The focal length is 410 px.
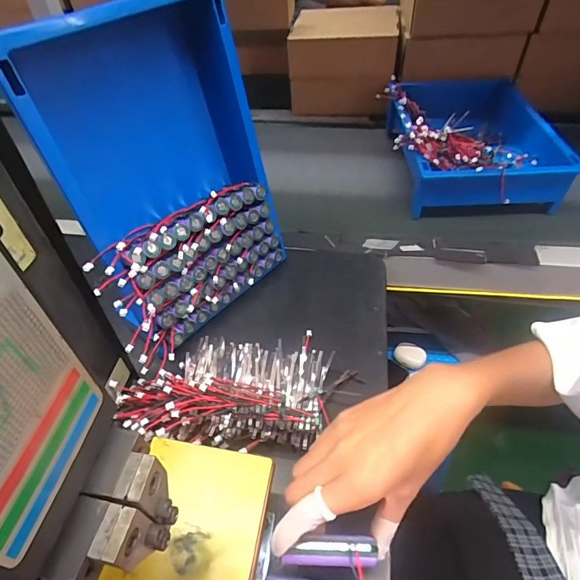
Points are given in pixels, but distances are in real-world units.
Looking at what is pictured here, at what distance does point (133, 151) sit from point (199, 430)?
29.2cm

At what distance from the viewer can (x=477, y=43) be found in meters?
0.81

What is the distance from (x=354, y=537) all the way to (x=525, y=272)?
43.2cm

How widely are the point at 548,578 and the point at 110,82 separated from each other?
2.081ft

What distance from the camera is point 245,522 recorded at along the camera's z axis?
273 millimetres

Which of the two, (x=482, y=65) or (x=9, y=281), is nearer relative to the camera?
(x=9, y=281)

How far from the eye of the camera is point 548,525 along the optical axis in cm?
43.0

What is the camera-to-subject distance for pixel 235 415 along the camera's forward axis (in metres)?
0.36

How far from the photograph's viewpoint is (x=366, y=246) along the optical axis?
1.895 ft

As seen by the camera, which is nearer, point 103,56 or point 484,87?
point 103,56

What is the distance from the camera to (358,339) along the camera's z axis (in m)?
0.46

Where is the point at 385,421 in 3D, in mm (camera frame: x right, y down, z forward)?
(65, 89, 276)

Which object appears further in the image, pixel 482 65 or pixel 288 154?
pixel 482 65

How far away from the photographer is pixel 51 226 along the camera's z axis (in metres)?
0.29

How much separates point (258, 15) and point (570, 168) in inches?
23.43

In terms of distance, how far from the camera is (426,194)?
1.911ft

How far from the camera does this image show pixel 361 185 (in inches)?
27.85

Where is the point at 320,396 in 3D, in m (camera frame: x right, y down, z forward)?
(0.029, 0.103, 0.390)

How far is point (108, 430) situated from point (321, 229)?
479 mm

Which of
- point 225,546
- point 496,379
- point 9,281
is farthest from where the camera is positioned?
point 496,379

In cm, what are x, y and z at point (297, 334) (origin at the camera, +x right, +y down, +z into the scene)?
(0.8, 5.1, 47.0)

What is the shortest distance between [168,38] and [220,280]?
0.24m

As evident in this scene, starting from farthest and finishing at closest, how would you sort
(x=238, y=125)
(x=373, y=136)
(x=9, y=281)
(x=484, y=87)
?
1. (x=373, y=136)
2. (x=484, y=87)
3. (x=238, y=125)
4. (x=9, y=281)
